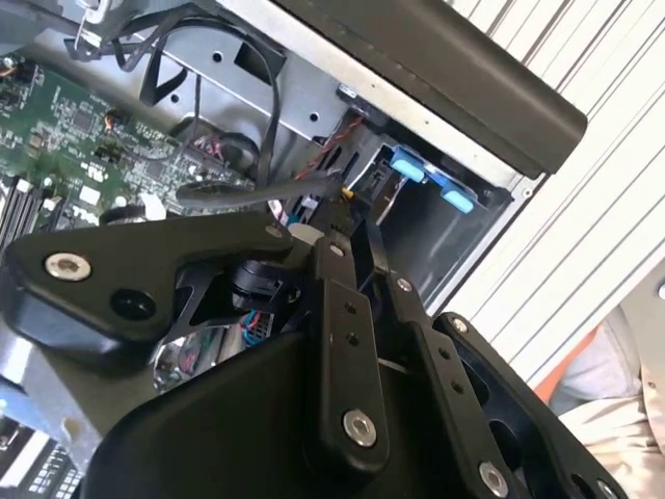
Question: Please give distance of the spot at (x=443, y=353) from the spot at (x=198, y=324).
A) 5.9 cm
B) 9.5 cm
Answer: A)

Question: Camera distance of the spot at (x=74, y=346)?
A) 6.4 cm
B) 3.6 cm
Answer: A)

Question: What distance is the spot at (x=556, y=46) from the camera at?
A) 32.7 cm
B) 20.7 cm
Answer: A)

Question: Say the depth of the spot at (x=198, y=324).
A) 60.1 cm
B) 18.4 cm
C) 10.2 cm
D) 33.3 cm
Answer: C)

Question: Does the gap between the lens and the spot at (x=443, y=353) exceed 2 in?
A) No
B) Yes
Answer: B)

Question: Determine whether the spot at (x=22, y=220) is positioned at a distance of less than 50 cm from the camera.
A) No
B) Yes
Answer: B)

